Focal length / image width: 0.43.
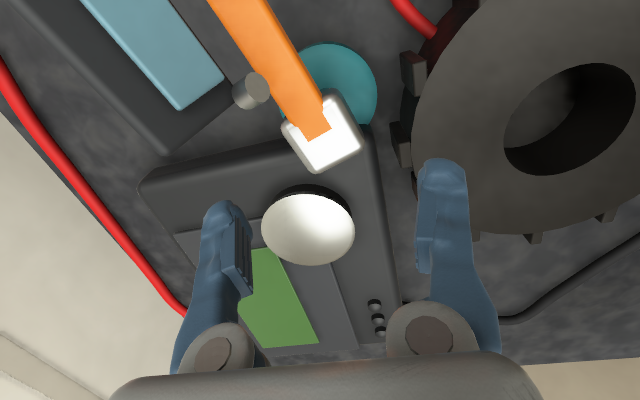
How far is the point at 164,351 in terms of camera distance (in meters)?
1.06

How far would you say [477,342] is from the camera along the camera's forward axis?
2.31 inches

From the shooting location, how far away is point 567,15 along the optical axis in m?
0.20

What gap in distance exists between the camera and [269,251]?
1.145 ft

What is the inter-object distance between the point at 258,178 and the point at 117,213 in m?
0.26

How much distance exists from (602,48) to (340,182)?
23.0 centimetres

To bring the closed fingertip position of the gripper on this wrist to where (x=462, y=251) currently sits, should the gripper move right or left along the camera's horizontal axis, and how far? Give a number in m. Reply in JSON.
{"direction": "right", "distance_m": 0.035}

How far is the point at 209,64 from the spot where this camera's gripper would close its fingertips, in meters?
0.09

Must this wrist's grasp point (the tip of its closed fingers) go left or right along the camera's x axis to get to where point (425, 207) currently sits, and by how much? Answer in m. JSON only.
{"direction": "right", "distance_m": 0.030}

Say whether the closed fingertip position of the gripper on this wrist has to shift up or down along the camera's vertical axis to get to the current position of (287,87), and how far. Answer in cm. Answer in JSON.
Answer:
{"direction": "up", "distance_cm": 7.3}

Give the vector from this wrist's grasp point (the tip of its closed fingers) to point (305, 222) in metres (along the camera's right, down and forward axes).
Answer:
(-0.019, 0.024, 0.182)

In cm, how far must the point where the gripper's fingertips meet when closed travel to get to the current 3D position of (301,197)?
16.6

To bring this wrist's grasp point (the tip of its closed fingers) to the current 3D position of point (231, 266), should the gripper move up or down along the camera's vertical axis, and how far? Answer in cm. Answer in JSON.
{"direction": "down", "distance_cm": 2.2}

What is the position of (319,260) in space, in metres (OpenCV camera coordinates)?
(-0.001, 0.071, 0.337)

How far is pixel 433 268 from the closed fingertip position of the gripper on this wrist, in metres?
0.06

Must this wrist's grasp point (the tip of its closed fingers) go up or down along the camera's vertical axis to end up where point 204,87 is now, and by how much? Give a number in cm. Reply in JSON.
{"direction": "up", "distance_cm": 5.6}

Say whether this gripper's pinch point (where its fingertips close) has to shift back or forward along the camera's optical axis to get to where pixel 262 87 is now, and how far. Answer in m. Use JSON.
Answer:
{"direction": "forward", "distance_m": 0.033}

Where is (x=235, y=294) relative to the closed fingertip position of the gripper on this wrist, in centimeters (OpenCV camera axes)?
(-3.2, 3.2, -2.6)

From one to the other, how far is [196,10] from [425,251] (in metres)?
0.30

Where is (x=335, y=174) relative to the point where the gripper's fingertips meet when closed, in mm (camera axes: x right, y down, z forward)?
(13, -27, 175)
